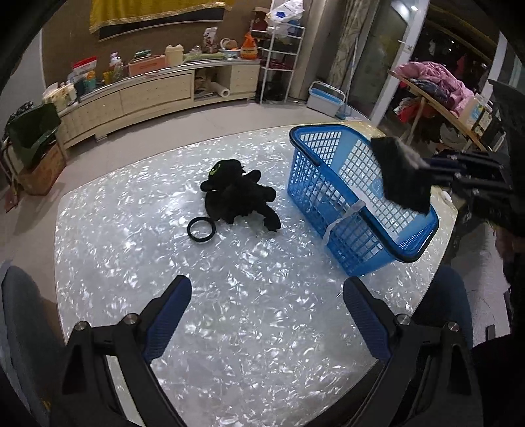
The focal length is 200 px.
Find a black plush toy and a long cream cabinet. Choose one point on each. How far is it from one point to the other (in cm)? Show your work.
Black plush toy: at (236, 194), depth ≈ 32.3 cm
Long cream cabinet: at (148, 95), depth ≈ 103.3 cm
Gap across the image ≈ 113.6 cm
Depth gap = 103.3 - 32.3 = 71.0 cm
Total distance = √(gap across the image² + depth gap²) = √(113.6² + 71.0²) = 134.0 cm
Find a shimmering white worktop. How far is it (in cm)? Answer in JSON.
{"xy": [164, 250], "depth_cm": 28.3}
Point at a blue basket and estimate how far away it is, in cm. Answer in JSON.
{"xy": [328, 138], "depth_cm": 35.5}
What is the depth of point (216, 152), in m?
0.44
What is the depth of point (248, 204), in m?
0.33
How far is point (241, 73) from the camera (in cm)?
133.9
